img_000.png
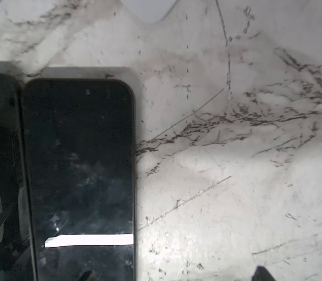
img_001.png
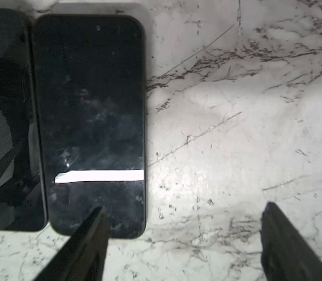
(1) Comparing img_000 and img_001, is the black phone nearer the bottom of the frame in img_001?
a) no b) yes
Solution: a) no
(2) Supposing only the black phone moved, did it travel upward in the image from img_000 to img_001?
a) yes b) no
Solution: a) yes
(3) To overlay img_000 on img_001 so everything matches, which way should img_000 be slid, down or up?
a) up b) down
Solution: a) up
